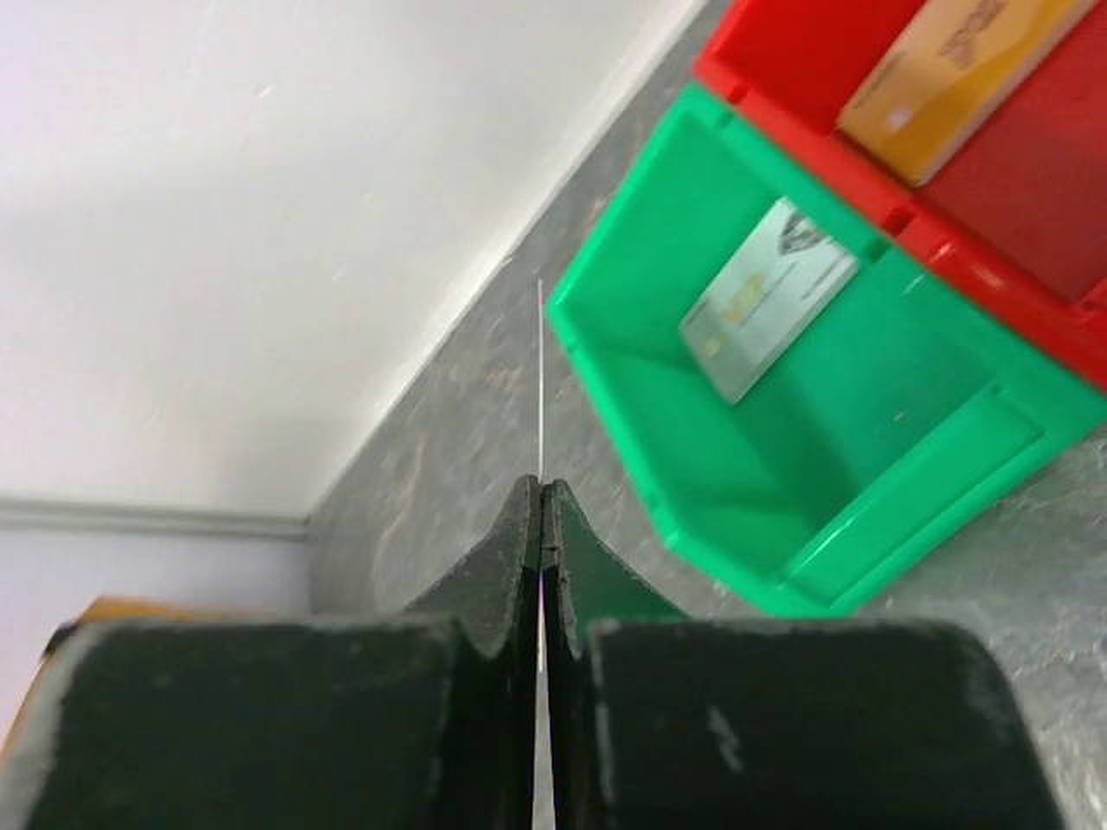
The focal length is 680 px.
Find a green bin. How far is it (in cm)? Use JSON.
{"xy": [905, 410], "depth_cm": 25.5}
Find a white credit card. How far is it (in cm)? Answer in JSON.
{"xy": [789, 268], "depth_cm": 29.7}
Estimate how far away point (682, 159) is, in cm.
28.2
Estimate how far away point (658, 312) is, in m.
0.341
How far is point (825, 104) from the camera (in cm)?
28.2
